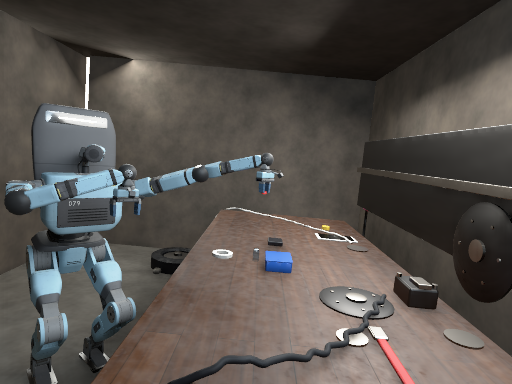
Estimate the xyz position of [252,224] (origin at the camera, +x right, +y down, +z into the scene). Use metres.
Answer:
(-0.030, 0.282, 2.983)

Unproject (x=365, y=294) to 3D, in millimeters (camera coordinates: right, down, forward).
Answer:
(504, 471, 1580)

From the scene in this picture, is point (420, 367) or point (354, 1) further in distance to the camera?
point (354, 1)

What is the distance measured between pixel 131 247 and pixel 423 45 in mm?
4046

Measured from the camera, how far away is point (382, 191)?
2851mm

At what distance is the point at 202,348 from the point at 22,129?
3.433 metres

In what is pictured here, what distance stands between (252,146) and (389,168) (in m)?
2.126

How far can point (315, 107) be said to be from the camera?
14.563 ft

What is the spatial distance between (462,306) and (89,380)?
2.321 metres

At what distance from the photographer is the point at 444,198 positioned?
1.891m

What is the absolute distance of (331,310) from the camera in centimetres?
141.2

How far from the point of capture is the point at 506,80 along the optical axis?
1979 millimetres

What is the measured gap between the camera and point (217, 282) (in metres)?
1.600

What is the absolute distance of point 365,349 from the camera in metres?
1.139

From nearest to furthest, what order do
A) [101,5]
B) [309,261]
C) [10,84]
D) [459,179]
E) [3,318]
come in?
1. [459,179]
2. [309,261]
3. [3,318]
4. [101,5]
5. [10,84]

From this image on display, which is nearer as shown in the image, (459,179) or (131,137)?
(459,179)

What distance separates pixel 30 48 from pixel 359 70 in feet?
11.500

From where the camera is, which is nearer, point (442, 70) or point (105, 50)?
point (442, 70)

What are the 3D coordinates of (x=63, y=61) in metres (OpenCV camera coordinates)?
(-2.263, -1.534, 4.039)

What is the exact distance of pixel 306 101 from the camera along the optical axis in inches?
174.52

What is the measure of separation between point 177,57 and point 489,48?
3190 millimetres

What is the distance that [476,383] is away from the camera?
1.009 meters

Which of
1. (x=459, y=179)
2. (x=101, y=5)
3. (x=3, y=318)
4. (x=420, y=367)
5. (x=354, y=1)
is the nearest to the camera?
(x=420, y=367)
